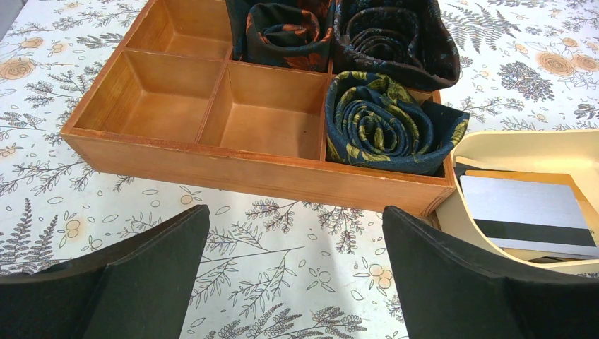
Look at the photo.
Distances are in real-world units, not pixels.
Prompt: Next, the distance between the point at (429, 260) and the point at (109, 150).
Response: About 21.0 centimeters apart.

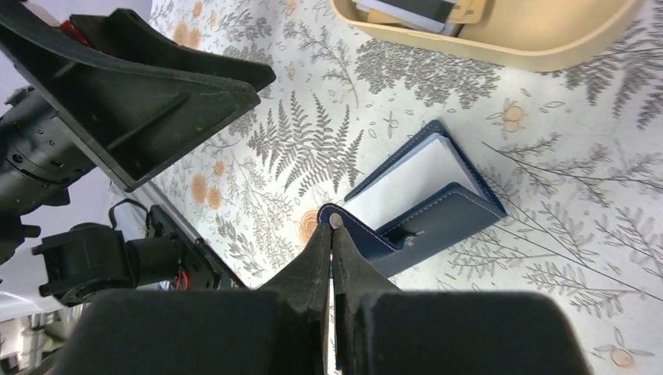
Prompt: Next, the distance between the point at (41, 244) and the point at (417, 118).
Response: About 40.2 centimeters apart.

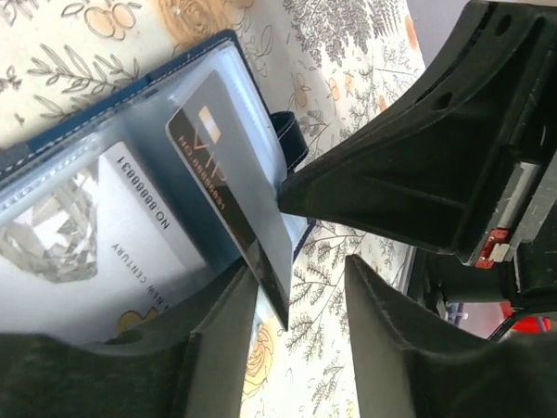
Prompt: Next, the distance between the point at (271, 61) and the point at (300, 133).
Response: About 4.5 centimeters apart.

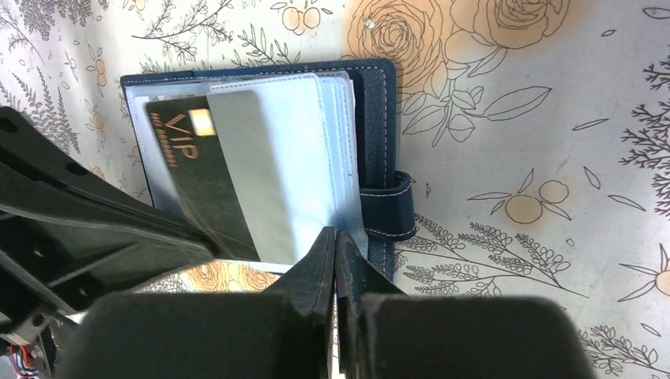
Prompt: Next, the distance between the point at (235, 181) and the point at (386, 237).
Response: About 7.1 centimeters apart.

